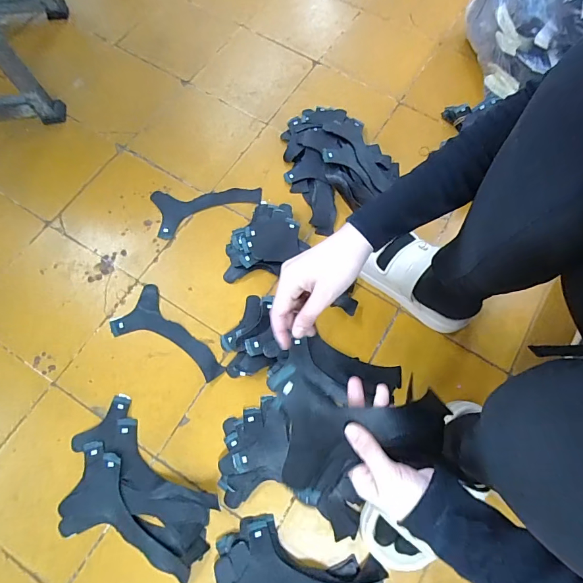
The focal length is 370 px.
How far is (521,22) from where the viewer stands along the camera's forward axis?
625 millimetres

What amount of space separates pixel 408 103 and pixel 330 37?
0.811ft

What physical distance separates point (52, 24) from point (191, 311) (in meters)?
0.74

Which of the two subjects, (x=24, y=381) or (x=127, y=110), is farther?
(x=127, y=110)

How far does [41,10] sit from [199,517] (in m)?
1.04

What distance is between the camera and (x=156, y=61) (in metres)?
0.79

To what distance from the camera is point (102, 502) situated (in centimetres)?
51.5

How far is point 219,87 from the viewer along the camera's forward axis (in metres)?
0.77

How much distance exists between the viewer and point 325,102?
0.77 meters

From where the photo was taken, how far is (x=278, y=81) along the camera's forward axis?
0.77 meters

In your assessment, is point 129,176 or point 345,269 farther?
point 129,176

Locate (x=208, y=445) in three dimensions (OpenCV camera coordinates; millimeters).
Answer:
(-123, 228, 551)

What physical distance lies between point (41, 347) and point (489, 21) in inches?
38.22

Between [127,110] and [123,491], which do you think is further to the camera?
[127,110]

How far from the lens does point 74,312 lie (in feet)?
1.98

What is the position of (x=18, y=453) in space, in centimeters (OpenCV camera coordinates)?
(-39.5, 23.4, 53.8)

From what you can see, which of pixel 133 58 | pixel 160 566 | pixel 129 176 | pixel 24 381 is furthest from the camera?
pixel 133 58

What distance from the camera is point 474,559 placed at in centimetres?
28.1

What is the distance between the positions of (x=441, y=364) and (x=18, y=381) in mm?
665

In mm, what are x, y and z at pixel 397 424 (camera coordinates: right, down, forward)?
(99, 125, 349)

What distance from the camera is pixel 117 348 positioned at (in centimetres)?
59.1

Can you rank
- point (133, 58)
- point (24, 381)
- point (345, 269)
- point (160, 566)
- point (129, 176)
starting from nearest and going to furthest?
point (345, 269)
point (160, 566)
point (24, 381)
point (129, 176)
point (133, 58)

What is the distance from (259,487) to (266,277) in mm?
320
